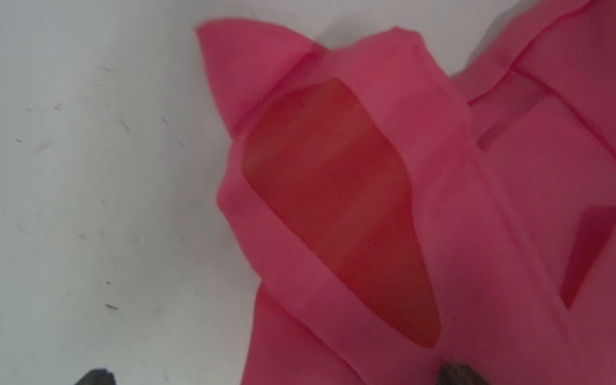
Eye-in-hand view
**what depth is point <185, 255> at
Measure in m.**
0.13

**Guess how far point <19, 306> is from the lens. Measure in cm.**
13

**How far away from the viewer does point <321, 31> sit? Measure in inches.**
5

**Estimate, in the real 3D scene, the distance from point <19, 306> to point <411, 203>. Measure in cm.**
15

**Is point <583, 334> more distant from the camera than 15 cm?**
no

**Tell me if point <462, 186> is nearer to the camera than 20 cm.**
yes

